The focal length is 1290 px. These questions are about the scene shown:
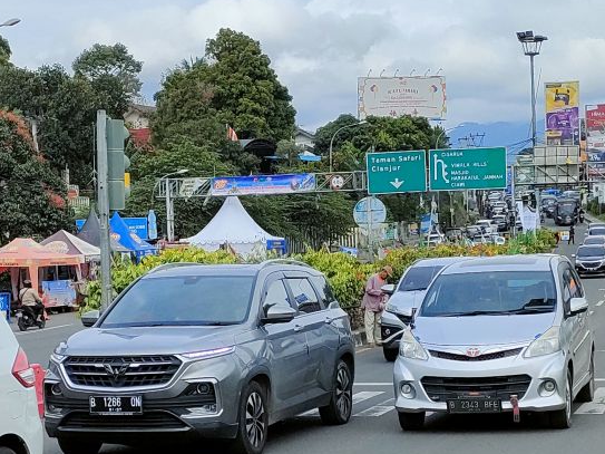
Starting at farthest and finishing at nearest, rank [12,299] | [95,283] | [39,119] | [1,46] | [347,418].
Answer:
[1,46], [39,119], [12,299], [95,283], [347,418]

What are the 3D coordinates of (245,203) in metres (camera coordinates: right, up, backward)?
(-2.90, 1.18, -65.72)

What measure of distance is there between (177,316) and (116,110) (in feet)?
197

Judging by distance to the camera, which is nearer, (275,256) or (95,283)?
(95,283)

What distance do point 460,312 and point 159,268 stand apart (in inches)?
133

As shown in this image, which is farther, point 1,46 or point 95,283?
point 1,46

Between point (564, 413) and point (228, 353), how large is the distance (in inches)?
156

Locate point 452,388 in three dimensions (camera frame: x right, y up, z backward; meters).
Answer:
(1.51, -1.62, -12.93)

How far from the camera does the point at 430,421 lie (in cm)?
1424

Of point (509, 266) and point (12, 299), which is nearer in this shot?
point (509, 266)

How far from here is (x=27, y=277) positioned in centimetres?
4829

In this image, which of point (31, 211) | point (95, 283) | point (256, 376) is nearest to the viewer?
point (256, 376)

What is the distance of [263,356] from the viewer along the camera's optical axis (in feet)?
38.9

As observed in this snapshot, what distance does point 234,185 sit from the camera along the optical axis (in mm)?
56326

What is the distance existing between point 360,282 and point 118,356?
17938 millimetres

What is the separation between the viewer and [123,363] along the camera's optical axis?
36.1 ft

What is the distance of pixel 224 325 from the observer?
1185 centimetres

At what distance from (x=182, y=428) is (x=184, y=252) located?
1483cm

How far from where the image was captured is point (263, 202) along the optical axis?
66.0 metres

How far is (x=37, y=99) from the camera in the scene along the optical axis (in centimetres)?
6575

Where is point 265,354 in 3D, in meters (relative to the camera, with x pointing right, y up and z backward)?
(-0.34, -1.18, -11.91)

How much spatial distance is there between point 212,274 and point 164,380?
2.02 meters

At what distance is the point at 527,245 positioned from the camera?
49.3m
